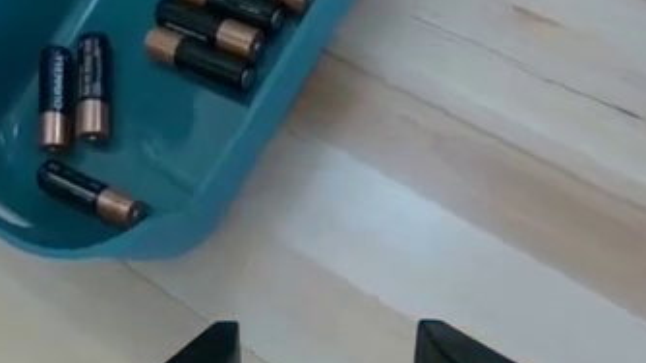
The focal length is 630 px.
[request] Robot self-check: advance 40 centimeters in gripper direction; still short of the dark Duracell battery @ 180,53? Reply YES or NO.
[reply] NO
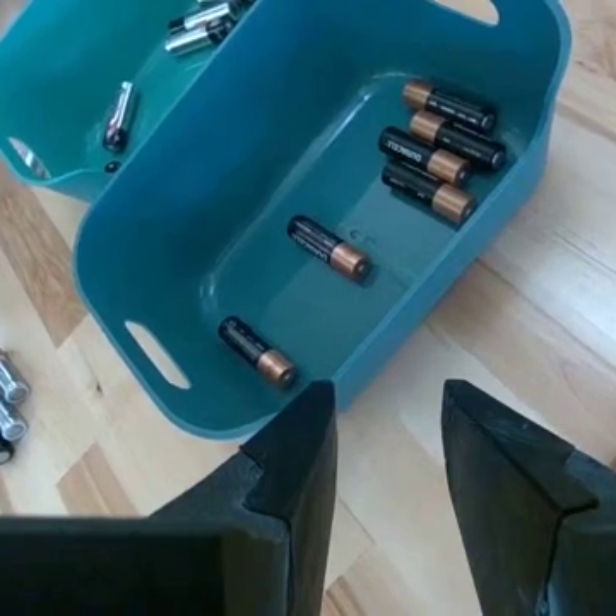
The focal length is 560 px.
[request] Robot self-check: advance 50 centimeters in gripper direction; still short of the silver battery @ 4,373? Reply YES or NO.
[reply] NO
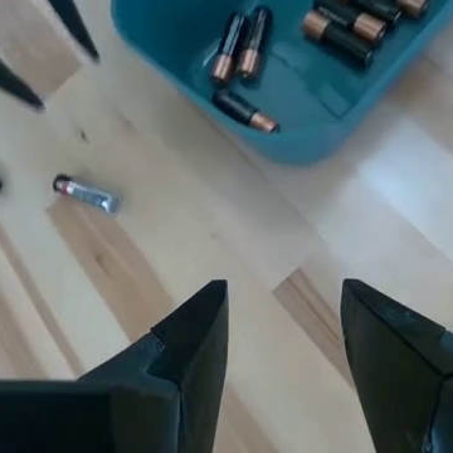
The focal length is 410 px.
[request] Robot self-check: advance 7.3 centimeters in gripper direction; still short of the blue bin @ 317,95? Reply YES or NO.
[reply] YES
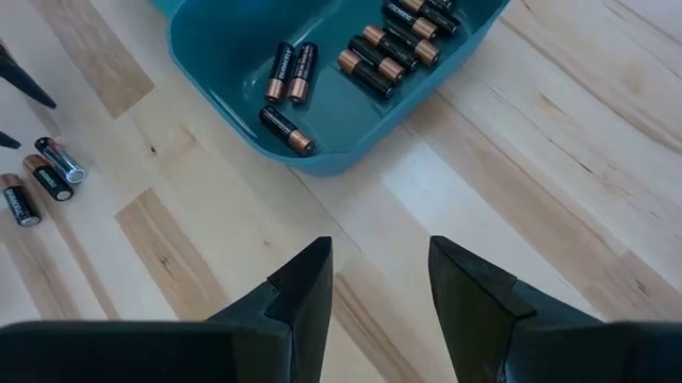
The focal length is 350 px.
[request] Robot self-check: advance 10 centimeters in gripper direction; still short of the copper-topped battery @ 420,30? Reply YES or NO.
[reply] YES
